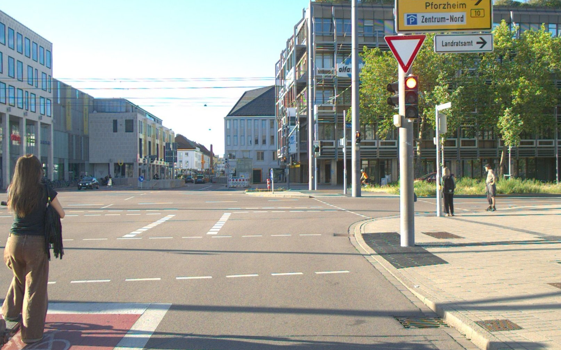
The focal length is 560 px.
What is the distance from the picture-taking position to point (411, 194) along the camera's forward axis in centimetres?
3001

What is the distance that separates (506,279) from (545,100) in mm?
61361

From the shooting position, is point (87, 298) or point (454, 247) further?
point (454, 247)

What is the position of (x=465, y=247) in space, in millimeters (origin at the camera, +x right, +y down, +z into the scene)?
(3526, 1324, 10641)

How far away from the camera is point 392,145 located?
66.6 metres

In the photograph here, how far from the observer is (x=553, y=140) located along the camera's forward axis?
6872cm

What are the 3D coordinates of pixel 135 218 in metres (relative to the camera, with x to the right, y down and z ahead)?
(-4.63, 1.33, 17.96)

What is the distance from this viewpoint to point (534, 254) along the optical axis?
9474mm

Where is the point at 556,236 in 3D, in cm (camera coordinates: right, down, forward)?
(595, 127, 1203)

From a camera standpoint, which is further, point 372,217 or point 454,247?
point 372,217

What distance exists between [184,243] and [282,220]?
5.78m

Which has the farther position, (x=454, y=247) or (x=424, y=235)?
(x=424, y=235)

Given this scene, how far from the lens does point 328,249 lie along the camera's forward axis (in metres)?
10.8

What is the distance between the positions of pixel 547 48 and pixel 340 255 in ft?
174

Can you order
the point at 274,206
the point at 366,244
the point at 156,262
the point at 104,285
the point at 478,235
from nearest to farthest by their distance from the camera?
the point at 104,285 → the point at 156,262 → the point at 366,244 → the point at 478,235 → the point at 274,206

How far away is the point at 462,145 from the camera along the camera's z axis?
2664 inches

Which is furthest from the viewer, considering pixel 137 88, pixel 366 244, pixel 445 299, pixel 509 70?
pixel 509 70

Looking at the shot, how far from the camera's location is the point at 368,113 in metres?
58.4

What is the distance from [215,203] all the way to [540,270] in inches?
715

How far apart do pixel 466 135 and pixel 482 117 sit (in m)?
2.60

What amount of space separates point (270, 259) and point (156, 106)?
29042 millimetres

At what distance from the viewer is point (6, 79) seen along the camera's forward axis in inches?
2778

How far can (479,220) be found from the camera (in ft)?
53.8
